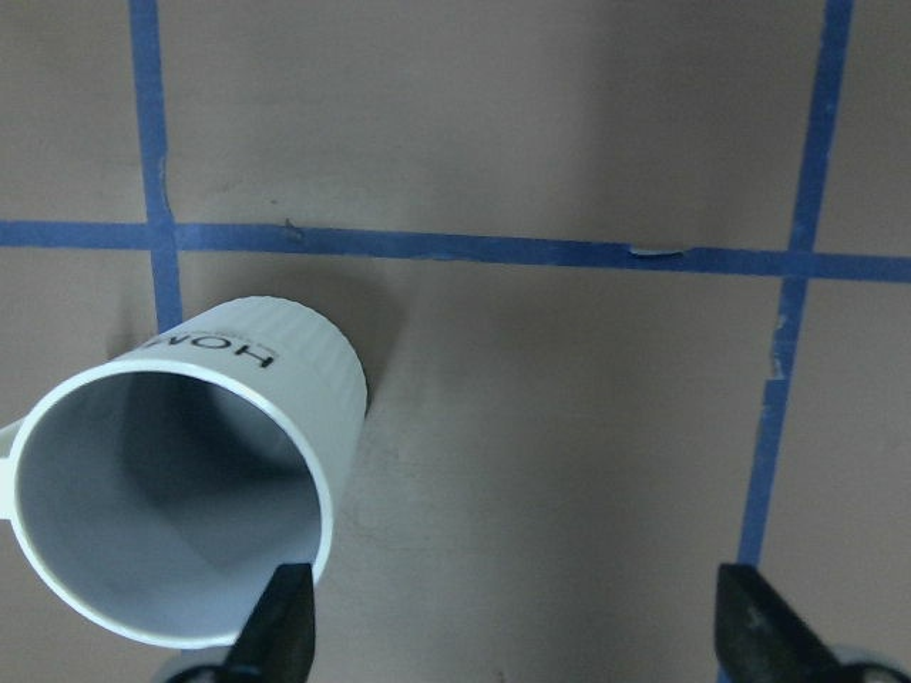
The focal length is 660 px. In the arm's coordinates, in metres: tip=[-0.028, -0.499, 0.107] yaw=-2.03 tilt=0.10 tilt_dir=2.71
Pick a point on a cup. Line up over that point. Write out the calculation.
Cup: pixel (177, 483)
Where the gripper would land: (490, 427)
Offset right in the picture ≈ -0.115 m
Offset up in the picture ≈ -0.008 m
Picture right, in the arm's axes = (cos(yaw), sin(yaw)) = (cos(-2.03), sin(-2.03)) = (-0.443, -0.896)
Picture up, in the arm's axes = (-sin(yaw), cos(yaw)) = (0.896, -0.443)
Move = offset right × picture right + offset up × picture up = -0.115 × (-0.443, -0.896) + (-0.008) × (0.896, -0.443) = (0.044, 0.107) m
Target = tip + move = (-0.028, -0.499) + (0.044, 0.107) = (0.016, -0.392) m
Distance to move = √(0.044² + 0.107²) = 0.116 m
Lined up before moving (within 0.02 m)? 0.116 ≥ 0.02, so no
